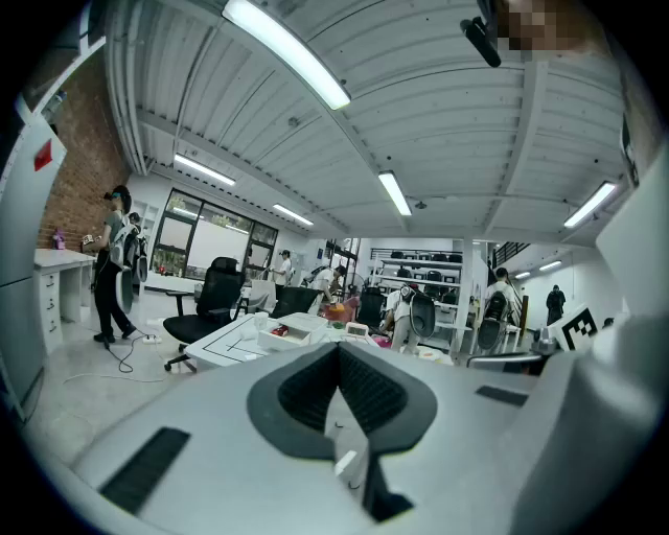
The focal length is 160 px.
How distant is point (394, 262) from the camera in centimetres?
367.1

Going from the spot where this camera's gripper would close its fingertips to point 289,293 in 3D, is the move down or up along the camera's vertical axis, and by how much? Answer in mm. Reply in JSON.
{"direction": "down", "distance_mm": 223}

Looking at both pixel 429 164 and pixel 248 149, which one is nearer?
pixel 429 164

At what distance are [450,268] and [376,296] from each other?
1743mm

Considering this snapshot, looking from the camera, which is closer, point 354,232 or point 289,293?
point 289,293

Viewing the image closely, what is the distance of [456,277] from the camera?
9.445ft

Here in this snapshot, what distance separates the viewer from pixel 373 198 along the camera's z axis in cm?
295.3

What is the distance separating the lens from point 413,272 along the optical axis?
3447 mm

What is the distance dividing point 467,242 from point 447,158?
2.225 metres

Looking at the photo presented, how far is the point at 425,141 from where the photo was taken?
4.643 ft

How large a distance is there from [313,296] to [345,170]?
2.019 meters

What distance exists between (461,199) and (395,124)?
5.632 ft

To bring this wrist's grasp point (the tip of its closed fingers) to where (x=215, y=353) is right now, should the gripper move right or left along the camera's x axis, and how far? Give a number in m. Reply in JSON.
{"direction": "left", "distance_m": 0.404}

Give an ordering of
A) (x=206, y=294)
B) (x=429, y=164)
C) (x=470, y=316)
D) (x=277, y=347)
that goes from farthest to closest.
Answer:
1. (x=470, y=316)
2. (x=429, y=164)
3. (x=206, y=294)
4. (x=277, y=347)

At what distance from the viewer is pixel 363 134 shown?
1.573 m

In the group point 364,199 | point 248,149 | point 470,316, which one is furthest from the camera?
point 470,316

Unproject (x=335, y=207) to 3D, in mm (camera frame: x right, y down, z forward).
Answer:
(-17, -1423, 3706)

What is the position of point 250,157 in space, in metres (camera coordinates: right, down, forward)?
(-1.458, -1.858, 2.188)

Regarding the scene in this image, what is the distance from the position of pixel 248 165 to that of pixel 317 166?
1.272m

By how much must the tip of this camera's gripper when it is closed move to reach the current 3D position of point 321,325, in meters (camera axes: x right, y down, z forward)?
(-0.080, 0.249, 0.653)

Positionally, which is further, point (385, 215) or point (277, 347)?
point (385, 215)

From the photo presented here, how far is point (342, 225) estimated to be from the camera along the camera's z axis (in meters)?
4.610

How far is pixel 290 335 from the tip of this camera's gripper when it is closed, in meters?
0.672

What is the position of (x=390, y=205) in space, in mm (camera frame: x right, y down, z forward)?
(1013, -1121, 2730)

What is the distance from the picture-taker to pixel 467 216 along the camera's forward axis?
259.8 cm

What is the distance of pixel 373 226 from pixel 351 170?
220.6 cm

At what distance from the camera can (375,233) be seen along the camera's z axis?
435.6 centimetres
